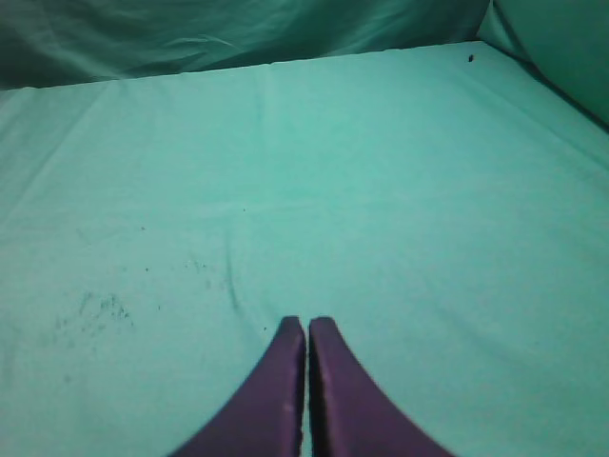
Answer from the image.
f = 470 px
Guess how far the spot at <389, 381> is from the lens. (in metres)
0.255
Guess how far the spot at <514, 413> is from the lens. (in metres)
0.235
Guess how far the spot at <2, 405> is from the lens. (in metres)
0.268
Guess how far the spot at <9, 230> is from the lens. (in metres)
0.405
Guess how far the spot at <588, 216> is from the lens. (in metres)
0.345
